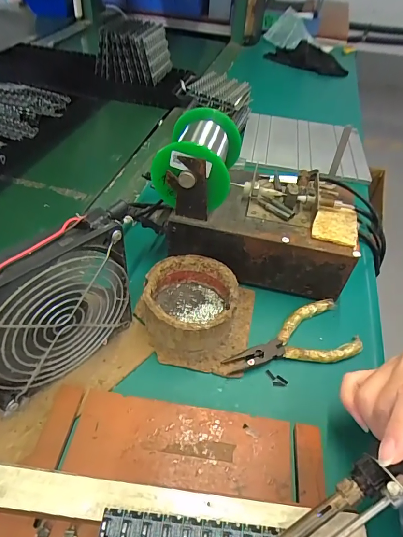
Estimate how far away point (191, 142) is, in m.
0.305
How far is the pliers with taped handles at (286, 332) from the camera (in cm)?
32.2
